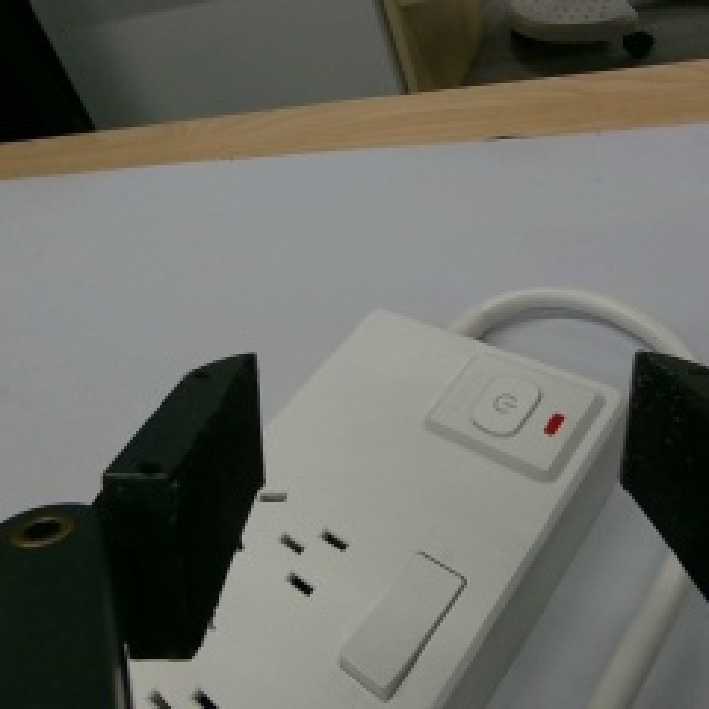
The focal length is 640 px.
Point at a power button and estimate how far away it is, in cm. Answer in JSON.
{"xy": [509, 397], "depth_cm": 16.4}
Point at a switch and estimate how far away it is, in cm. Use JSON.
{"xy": [388, 642], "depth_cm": 13.3}
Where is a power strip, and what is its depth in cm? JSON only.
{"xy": [438, 453], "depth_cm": 16.2}
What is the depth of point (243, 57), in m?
1.35
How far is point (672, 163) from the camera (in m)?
0.25
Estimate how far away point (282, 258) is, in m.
0.28
